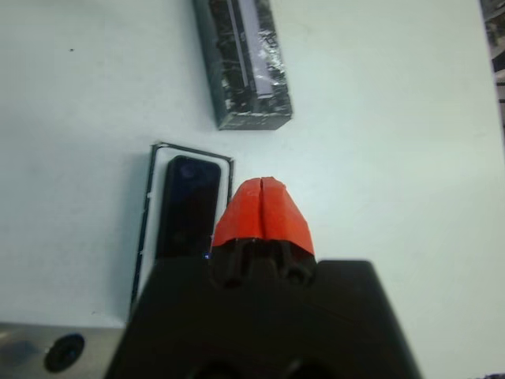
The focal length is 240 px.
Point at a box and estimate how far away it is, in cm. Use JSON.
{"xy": [245, 65], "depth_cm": 16.3}
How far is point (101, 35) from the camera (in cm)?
14.7
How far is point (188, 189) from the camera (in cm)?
13.8
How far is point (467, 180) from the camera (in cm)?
35.8
